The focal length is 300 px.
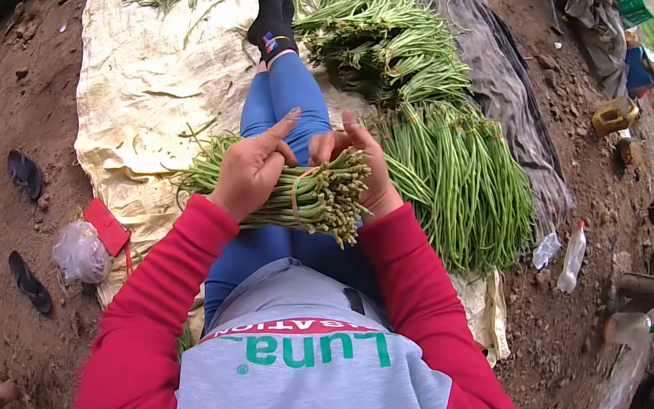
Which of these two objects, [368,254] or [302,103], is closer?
[368,254]

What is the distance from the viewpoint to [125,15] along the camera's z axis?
26.97 inches

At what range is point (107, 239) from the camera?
64.6 cm

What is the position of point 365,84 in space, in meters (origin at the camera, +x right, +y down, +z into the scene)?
(0.118, -0.350, 0.808)

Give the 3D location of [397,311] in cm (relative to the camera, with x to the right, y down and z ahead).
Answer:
(10.4, 15.4, 39.9)

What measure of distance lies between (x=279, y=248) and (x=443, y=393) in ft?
1.236

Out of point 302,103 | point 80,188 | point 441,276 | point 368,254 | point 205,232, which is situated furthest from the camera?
point 80,188

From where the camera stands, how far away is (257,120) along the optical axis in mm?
603

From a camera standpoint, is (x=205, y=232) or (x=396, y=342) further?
(x=205, y=232)

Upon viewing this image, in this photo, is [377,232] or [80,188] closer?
[377,232]

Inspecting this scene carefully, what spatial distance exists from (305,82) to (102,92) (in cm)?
65.6

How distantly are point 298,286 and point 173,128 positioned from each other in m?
0.601

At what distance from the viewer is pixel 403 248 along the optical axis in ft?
1.315

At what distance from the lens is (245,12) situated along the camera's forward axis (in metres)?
0.752

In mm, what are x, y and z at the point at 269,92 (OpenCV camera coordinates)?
(-128, -258, 631)

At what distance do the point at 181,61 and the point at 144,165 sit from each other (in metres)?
0.333

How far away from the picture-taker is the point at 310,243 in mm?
516

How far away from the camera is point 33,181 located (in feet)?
1.989

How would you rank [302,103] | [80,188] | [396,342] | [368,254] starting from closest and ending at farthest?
[396,342] < [368,254] < [302,103] < [80,188]

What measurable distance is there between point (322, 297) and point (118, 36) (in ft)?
3.343

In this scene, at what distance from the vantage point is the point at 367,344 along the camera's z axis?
27.1cm

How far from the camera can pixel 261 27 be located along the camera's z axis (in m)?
0.634

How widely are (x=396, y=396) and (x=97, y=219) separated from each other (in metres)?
0.842
